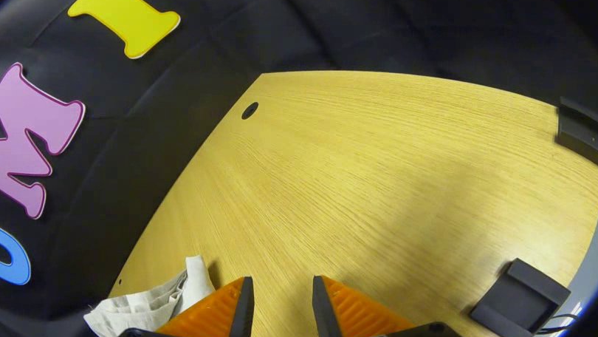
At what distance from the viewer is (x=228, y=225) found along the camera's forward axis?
37.2cm

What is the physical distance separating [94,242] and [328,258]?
2.482 ft

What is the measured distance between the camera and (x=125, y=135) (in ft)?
1.63

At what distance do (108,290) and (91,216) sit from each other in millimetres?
431

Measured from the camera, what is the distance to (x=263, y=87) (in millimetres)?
633

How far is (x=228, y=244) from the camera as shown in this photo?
0.34 m

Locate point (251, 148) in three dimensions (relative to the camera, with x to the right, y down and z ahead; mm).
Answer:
(-96, -46, 470)

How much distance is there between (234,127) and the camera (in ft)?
1.97

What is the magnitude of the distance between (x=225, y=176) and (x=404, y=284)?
40.9 cm

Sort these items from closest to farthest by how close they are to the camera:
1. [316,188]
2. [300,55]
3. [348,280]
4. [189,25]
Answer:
1. [348,280]
2. [316,188]
3. [189,25]
4. [300,55]

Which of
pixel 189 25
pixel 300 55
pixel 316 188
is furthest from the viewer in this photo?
pixel 300 55

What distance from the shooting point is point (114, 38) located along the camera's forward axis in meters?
0.35

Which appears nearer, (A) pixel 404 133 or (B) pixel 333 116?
(A) pixel 404 133

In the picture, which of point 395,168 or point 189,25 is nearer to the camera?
point 395,168

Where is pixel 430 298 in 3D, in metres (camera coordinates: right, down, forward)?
(0.108, 0.112, 0.138)

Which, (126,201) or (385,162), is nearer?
(385,162)

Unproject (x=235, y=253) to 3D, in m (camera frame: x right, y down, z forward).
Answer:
(-0.093, 0.143, 0.323)

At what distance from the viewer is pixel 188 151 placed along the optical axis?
672 millimetres

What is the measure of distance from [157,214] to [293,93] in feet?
1.89

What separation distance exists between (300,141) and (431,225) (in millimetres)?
253

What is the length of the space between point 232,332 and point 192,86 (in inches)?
26.66

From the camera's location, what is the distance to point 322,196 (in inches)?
11.12

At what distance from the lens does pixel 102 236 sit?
52.9cm
